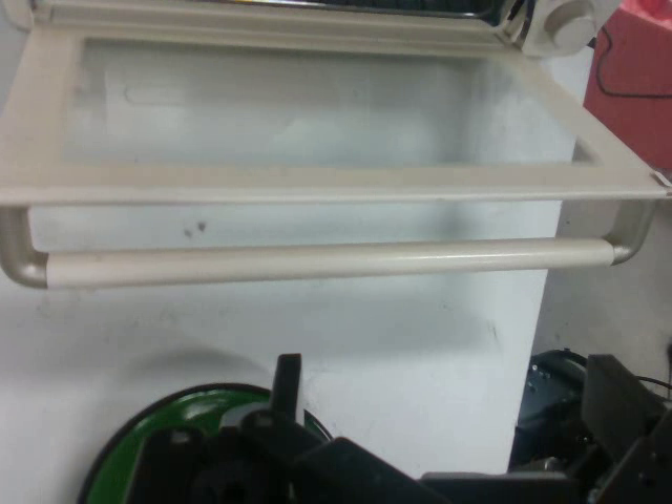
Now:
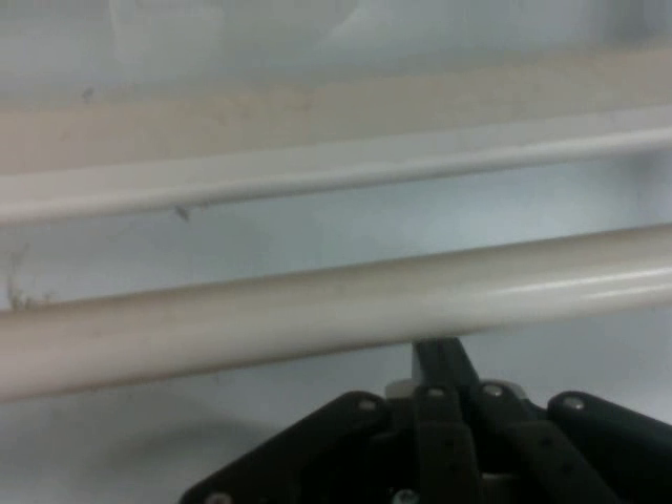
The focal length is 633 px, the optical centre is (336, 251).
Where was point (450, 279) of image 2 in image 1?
[342, 252]
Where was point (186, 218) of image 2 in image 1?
[191, 236]
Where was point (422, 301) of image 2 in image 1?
[330, 260]
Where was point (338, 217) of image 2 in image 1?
[282, 243]
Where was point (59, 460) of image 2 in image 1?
[109, 366]
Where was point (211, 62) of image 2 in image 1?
[211, 147]
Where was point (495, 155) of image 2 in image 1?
[361, 197]
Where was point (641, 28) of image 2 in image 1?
[462, 154]
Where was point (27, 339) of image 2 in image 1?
[158, 259]
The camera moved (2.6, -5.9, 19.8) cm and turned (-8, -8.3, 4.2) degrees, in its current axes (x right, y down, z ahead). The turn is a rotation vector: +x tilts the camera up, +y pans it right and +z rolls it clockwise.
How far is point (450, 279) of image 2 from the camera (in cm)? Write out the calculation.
In image 1: (342, 252)
Lens distortion: small
Corrected for the turn = (342, 252) rotated by (8, 8.3, -4.2) degrees = (432, 159)
Disparity in y = 159 - 279 = -120 px
Pixels from centre = 159 - 251 = -92 px
Depth = (focal length × move down - pixels from centre × move ahead) / disparity = (633 × (-5.9) - (-92) × 19.8) / (-120) = (-3734.7 - (-1821.6)) / (-120) = -1913.1 / (-120) = 15.9 cm
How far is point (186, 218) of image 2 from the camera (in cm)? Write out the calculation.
In image 1: (191, 236)
Lens distortion: small
Corrected for the turn = (191, 236) rotated by (8, 8.3, -4.2) degrees = (280, 155)
Disparity in x = 280 - 186 = 94 px
Pixels from centre = 280 - 336 = -56 px
Depth = (focal length × move right - pixels from centre × move ahead) / disparity = (633 × 2.6 - (-56) × 19.8) / 94 = (1645.8 - (-1108.8)) / 94 = 2754.6 / 94 = 29.3 cm
